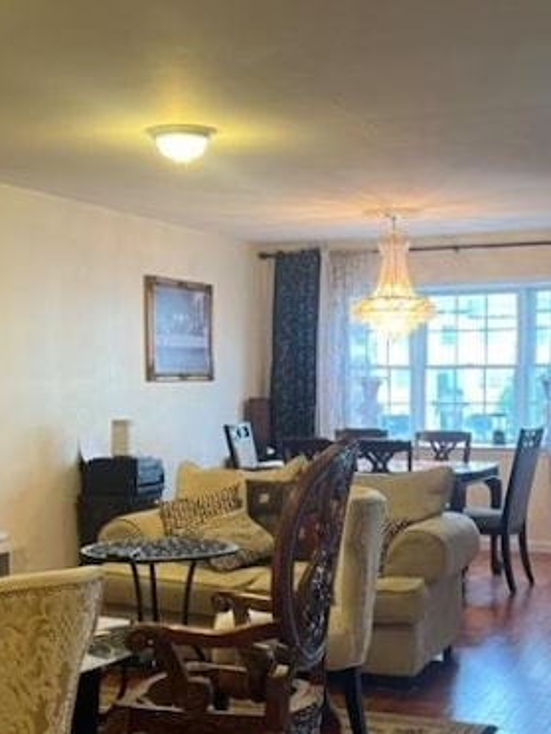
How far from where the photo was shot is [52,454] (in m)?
7.04

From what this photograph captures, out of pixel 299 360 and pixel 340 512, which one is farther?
pixel 299 360

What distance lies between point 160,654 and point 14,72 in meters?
2.15

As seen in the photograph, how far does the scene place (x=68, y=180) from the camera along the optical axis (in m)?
6.58

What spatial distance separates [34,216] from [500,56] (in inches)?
143

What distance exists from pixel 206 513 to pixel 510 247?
13.6ft

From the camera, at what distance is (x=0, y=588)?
7.40 ft

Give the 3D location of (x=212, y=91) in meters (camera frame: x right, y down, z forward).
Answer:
(-0.24, -1.04, 4.52)

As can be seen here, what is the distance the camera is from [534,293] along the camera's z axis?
9.09 m

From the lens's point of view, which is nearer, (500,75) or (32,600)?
(32,600)

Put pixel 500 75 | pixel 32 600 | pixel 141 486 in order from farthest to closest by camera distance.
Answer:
pixel 141 486
pixel 500 75
pixel 32 600

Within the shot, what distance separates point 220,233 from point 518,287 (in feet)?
7.67

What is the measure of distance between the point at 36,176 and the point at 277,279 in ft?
11.1

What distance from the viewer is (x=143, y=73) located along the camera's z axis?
13.9 ft

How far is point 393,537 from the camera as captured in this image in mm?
5219

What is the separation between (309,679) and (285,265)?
599 centimetres

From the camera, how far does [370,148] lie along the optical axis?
571 centimetres

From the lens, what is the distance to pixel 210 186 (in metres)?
6.82

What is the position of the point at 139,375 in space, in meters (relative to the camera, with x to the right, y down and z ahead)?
(-0.92, 0.07, 7.96)

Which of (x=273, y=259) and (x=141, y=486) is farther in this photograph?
(x=273, y=259)

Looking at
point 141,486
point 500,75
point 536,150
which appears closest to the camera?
point 500,75

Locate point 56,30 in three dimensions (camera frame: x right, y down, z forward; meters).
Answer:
(-0.68, -1.04, 3.72)

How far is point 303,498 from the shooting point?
10.7 feet
